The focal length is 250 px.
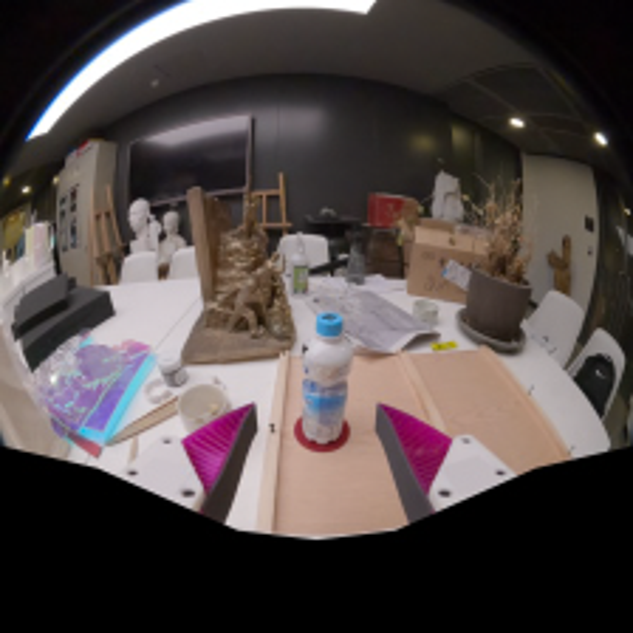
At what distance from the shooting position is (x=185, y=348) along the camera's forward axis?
520 mm

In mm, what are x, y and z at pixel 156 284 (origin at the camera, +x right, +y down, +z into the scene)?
(-811, -157, 1044)

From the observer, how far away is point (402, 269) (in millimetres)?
2095

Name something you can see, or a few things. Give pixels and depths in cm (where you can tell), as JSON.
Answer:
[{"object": "tan cardboard sheet", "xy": [462, 402], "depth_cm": 40.5}, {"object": "white table", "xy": [580, 411]}, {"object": "brown wooden sculpture", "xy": [244, 292], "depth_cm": 53.7}]

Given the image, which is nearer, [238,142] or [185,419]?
[185,419]

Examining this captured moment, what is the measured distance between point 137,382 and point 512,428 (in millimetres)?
765

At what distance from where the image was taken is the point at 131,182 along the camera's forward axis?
2.08m

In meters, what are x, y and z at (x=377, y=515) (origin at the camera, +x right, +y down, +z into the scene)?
(0.075, 0.255, 0.226)

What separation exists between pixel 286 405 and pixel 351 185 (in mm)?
2568

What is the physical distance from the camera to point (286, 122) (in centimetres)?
205.5

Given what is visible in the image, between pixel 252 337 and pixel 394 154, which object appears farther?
pixel 394 154

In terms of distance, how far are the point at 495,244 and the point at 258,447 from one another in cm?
79.7

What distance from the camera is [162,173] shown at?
6.932 ft

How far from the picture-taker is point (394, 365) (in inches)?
20.70

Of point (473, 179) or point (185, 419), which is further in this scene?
point (473, 179)

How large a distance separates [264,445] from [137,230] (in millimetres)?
2915

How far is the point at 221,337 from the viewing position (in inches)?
22.08

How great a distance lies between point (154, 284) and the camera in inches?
41.02
